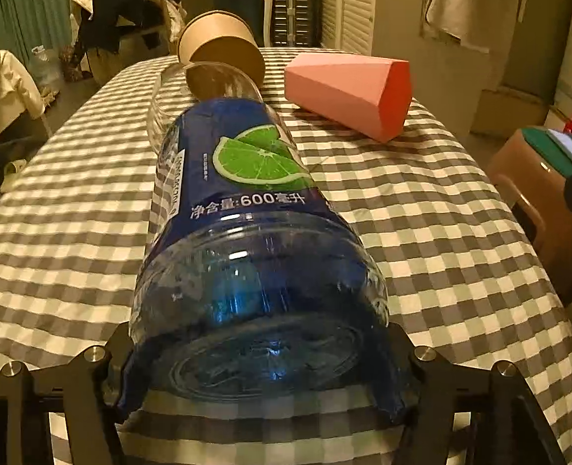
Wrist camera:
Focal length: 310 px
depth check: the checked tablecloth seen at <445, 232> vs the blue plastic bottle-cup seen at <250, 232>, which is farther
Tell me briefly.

The checked tablecloth, by depth.

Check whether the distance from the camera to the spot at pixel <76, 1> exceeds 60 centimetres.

Yes

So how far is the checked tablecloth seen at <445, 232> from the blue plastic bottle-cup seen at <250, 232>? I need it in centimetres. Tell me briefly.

It's about 13.2 centimetres.

